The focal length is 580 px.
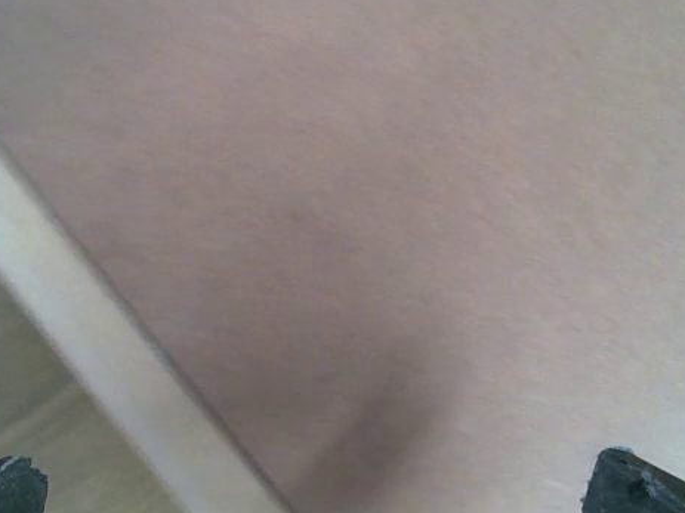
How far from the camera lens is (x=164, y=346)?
6.00 inches

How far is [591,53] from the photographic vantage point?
156 millimetres

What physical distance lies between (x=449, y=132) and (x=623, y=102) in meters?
0.045

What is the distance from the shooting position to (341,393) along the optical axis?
0.152m

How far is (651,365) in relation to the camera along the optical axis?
0.150m

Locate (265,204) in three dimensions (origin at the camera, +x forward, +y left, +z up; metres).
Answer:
(0.155, 0.021, 0.014)

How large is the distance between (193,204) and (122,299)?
3.2cm

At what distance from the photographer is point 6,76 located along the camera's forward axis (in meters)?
0.156

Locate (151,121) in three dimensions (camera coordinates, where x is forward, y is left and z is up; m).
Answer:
(0.157, 0.052, 0.037)

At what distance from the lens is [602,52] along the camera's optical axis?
15.6 cm

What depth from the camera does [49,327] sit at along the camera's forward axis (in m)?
0.150

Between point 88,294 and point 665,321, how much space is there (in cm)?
15.1

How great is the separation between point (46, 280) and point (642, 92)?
0.164m

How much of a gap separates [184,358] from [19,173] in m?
0.068

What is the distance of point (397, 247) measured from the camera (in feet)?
0.507

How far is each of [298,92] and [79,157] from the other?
62 mm

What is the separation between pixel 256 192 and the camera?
15.6 centimetres

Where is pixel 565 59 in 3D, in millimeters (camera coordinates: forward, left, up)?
(156, -58, 51)
